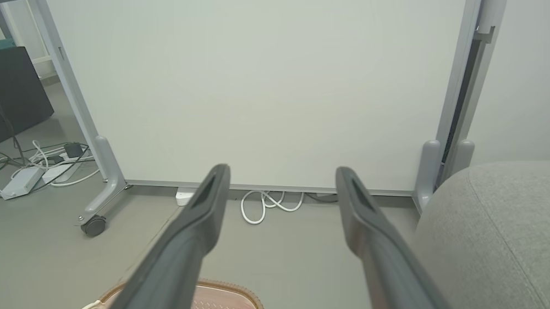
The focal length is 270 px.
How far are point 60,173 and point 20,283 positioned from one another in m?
0.561

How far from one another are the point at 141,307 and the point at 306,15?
2.019 feet

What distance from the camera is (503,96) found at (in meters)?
0.568

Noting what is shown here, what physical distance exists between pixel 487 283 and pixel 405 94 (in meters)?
0.455

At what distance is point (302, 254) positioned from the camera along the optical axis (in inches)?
26.73

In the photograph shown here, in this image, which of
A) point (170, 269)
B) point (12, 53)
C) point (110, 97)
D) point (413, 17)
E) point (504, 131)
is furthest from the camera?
point (12, 53)

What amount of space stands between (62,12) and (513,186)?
97.7 centimetres

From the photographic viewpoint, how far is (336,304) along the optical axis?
0.556 metres

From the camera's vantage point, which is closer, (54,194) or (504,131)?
(504,131)

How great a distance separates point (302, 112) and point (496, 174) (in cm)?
42.6

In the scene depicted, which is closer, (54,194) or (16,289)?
(16,289)

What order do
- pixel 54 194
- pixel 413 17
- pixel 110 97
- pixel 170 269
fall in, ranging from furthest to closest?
pixel 54 194, pixel 110 97, pixel 413 17, pixel 170 269

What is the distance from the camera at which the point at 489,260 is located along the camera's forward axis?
26.4cm

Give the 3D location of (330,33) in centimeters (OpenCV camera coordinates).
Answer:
(11.9, -26.1, 57.6)

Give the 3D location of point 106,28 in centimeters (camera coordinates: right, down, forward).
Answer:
(-41.3, -30.9, 66.5)

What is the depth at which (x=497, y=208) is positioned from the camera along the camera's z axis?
299 millimetres

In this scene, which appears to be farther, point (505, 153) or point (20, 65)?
point (20, 65)

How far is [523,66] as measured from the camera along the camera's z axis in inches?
20.87

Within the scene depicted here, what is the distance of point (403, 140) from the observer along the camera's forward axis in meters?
0.665

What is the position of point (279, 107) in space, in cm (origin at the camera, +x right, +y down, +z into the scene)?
(1.0, -11.9, 68.3)

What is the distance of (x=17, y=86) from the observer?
160.1 centimetres

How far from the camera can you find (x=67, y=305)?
607 mm

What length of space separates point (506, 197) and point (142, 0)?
2.535 feet
